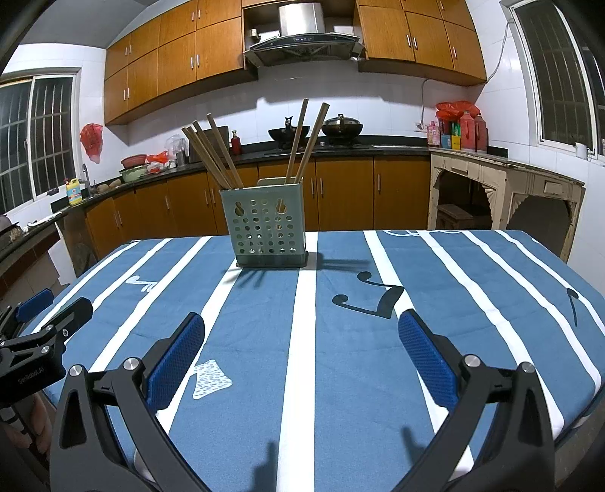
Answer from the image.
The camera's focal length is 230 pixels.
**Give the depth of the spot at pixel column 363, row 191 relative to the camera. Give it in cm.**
150.0 cm

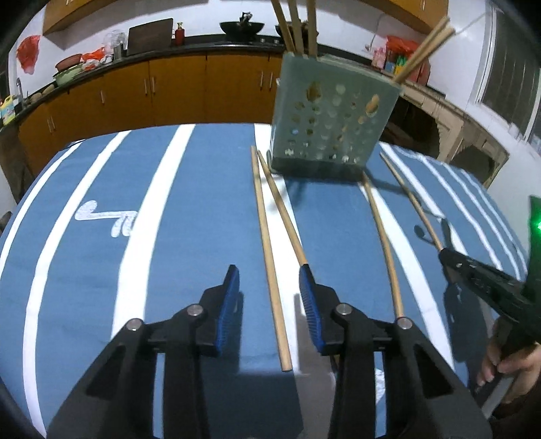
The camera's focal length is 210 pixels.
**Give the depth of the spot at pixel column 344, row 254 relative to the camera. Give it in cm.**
18.4 cm

